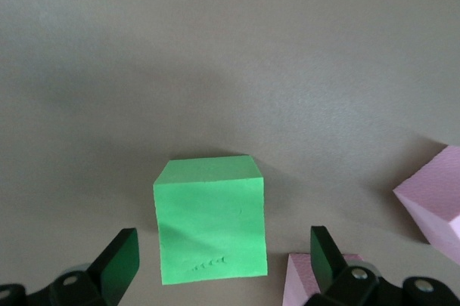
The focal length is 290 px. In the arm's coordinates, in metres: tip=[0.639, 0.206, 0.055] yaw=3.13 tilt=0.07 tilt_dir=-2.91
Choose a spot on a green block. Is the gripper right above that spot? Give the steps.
Green block: at (209, 199)
Spot straight below the gripper: (224, 230)
Error right in the picture: about -0.008 m
Error up in the picture: about 0.018 m
Picture right, in the arm's axes = (cos(yaw), sin(yaw)) = (cos(3.13), sin(3.13)) = (-1.000, 0.012)
Picture up, in the arm's axes = (-sin(yaw), cos(yaw)) = (-0.012, -1.000)
Move = error right * picture right + error up * picture up = -0.008 * (-1.000, 0.012) + 0.018 * (-0.012, -1.000) = (0.008, -0.018) m
Goal = tip + move = (0.639, 0.206) + (0.008, -0.018) = (0.647, 0.188) m
Length of the move = sqrt(0.008^2 + (-0.018)^2) = 0.01970 m
Lined up (within 0.02 m)? 0.01970 < 0.02, so yes
